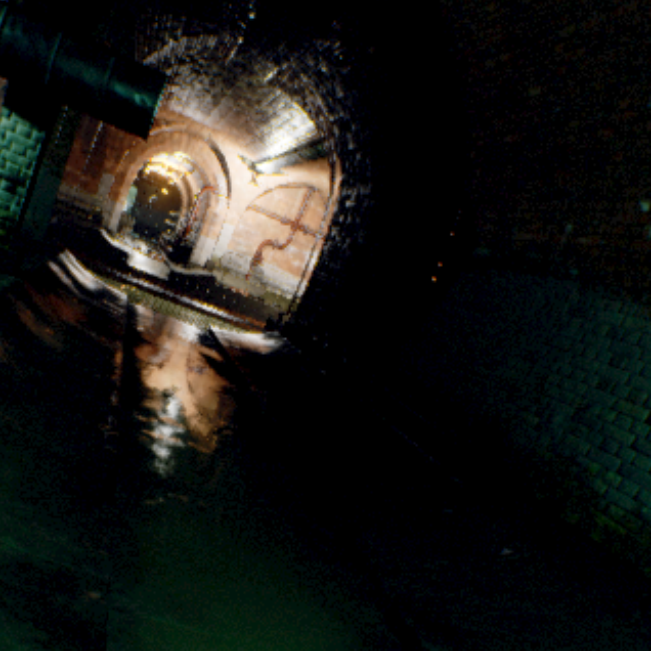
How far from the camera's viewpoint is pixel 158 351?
28.0 ft

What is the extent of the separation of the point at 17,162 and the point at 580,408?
5600 millimetres

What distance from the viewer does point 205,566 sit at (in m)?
3.28

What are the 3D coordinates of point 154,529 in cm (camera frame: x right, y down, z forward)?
(-96, 114, 343)

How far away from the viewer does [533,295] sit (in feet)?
20.6

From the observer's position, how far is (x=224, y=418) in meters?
6.51

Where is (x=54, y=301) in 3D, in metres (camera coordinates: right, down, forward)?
(-3.14, -0.26, 7.23)

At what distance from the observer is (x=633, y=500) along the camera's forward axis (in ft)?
14.6

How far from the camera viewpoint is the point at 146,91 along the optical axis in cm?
626

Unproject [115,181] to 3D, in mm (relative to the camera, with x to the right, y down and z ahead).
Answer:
(-8215, -5414, 25158)

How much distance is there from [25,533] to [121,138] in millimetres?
24285

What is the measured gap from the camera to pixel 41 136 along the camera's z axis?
21.3 feet

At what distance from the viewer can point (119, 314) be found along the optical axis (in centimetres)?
935

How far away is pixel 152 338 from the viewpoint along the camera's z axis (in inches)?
364
